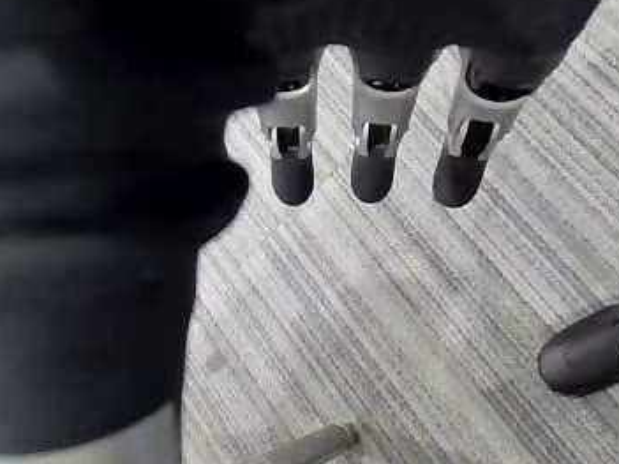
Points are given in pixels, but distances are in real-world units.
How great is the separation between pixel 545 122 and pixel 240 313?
1.325ft

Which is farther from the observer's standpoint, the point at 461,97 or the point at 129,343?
the point at 461,97

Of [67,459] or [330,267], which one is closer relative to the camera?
[67,459]

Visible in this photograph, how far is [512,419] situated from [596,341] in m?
0.121

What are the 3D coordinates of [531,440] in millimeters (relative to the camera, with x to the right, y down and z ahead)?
(229, 214, 535)

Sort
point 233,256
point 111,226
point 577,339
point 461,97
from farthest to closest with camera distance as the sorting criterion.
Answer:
point 233,256
point 577,339
point 461,97
point 111,226

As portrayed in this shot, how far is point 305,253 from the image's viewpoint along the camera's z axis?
651 mm

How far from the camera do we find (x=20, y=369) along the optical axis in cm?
5.9

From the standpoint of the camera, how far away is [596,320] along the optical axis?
50.9 centimetres

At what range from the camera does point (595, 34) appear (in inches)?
23.34

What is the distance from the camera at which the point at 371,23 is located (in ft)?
0.262

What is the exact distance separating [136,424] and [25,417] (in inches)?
0.54

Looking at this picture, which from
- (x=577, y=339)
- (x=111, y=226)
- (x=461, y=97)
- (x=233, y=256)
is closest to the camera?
(x=111, y=226)

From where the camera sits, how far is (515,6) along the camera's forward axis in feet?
0.267

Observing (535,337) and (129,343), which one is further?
(535,337)

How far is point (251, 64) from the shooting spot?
63mm

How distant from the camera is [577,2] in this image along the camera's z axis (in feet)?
0.277

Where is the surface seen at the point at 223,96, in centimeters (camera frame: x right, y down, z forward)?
(-1.0, -1.5, 6.2)

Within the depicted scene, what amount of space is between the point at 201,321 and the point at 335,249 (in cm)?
20.0

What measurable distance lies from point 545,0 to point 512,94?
0.182 ft

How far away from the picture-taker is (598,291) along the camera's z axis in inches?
21.29

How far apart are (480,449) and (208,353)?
343 millimetres

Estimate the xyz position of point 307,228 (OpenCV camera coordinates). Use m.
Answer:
(-0.002, -0.003, 0.656)
